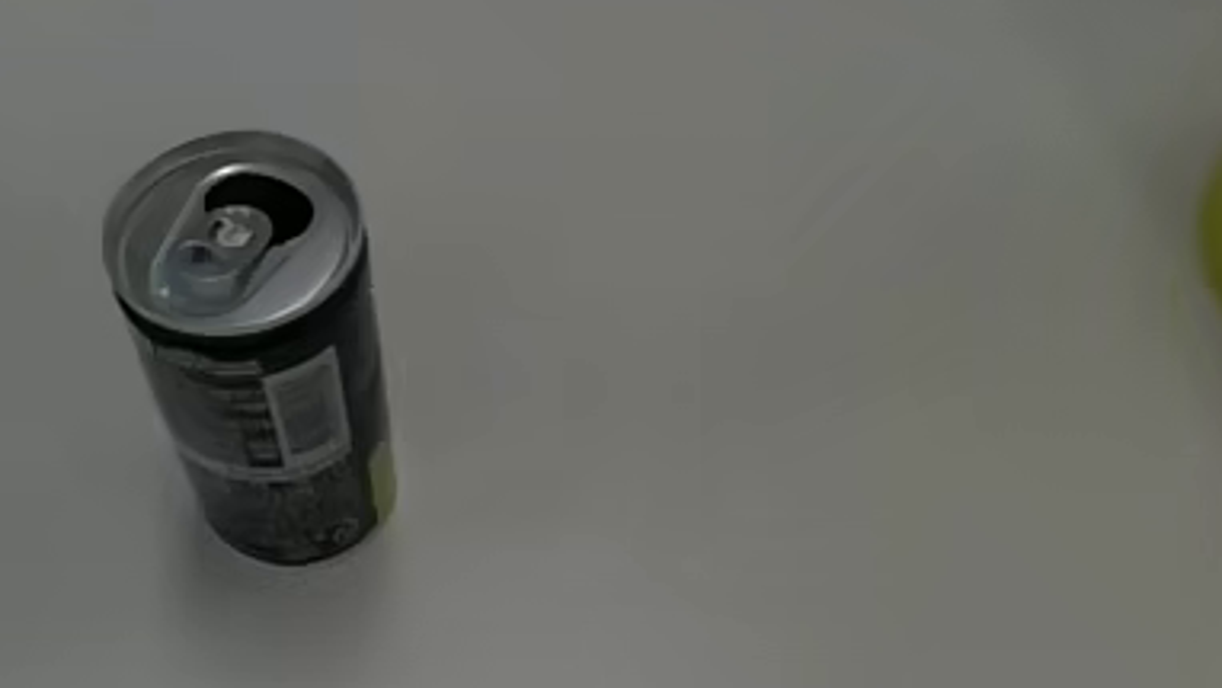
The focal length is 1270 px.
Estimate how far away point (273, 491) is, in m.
0.285
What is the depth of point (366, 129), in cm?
39.2
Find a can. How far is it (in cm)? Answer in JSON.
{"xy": [257, 356], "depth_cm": 24.2}
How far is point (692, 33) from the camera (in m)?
0.422
